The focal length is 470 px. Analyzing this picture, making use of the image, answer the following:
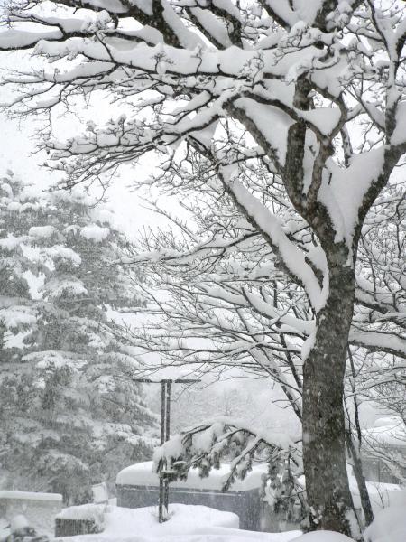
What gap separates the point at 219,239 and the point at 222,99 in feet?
6.66

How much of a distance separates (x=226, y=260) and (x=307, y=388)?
3.36 meters

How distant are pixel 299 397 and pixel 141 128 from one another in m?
4.08

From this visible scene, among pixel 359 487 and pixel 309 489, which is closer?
pixel 309 489

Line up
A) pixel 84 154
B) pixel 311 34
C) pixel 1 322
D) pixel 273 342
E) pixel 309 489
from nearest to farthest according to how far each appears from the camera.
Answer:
pixel 311 34, pixel 309 489, pixel 84 154, pixel 273 342, pixel 1 322

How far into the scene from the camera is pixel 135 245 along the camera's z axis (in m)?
7.44

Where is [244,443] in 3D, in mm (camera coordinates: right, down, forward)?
(449, 1892, 5176)

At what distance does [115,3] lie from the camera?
13.4ft

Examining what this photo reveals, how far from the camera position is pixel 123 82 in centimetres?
381

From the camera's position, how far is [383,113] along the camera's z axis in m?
4.17

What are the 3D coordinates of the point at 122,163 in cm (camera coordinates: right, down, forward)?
(-82, -109, 477)

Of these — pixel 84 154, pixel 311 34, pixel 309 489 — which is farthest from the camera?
pixel 84 154

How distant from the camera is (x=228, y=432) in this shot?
5156 mm

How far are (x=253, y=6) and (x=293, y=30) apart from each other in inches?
57.7

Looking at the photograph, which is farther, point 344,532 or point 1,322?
point 1,322

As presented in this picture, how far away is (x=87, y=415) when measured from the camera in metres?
17.7

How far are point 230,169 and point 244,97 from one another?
0.88 m

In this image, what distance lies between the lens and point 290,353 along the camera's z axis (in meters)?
6.02

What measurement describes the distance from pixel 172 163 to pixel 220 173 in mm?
597

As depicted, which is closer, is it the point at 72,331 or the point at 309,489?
the point at 309,489

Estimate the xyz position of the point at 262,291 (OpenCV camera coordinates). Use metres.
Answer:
(0.81, 0.28, 6.50)

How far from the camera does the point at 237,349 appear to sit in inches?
213

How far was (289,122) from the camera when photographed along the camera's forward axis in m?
3.93
